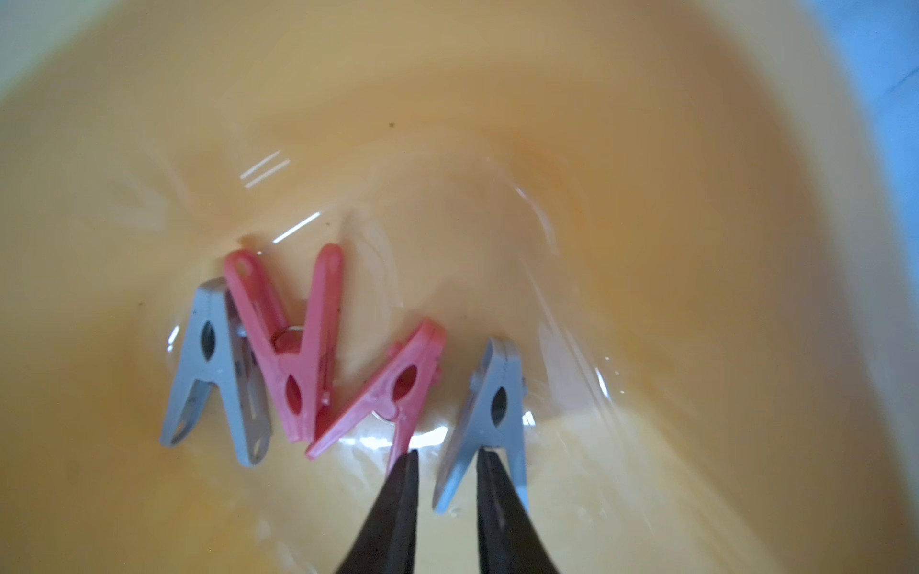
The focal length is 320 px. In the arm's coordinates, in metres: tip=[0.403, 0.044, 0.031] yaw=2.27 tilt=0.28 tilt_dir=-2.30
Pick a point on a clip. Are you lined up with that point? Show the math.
Clip: pixel (394, 393)
Going straight down, the gripper lands at: (451, 467)
Offset right in the picture ≈ -0.017 m
Offset up in the picture ≈ 0.021 m
Picture right, in the arm's axes = (cos(yaw), sin(yaw)) = (cos(2.27), sin(2.27)) = (-0.644, 0.765)
Picture up, in the arm's axes = (-sin(yaw), cos(yaw)) = (-0.765, -0.644)
Move = offset right × picture right + offset up × picture up = -0.017 × (-0.644, 0.765) + 0.021 × (-0.765, -0.644) = (-0.005, -0.027) m
New position = tip + move = (0.403, 0.044) + (-0.005, -0.027) = (0.398, 0.017) m
Length of the move = √((-0.005)² + (-0.027)²) = 0.027 m
Lined up (within 0.02 m)? 0.027 ≥ 0.02, so no
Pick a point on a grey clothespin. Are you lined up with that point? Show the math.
Grey clothespin: pixel (215, 361)
Going straight down, the gripper lands at: (451, 467)
Offset right in the picture ≈ -0.071 m
Offset up in the picture ≈ 0.029 m
Picture right, in the arm's axes = (cos(yaw), sin(yaw)) = (cos(2.27), sin(2.27)) = (-0.644, 0.765)
Picture up, in the arm's axes = (-sin(yaw), cos(yaw)) = (-0.765, -0.644)
Move = offset right × picture right + offset up × picture up = -0.071 × (-0.644, 0.765) + 0.029 × (-0.765, -0.644) = (0.024, -0.073) m
New position = tip + move = (0.403, 0.044) + (0.024, -0.073) = (0.427, -0.029) m
Length of the move = √(0.024² + (-0.073)²) = 0.077 m
Lined up (within 0.02 m)? 0.077 ≥ 0.02, so no
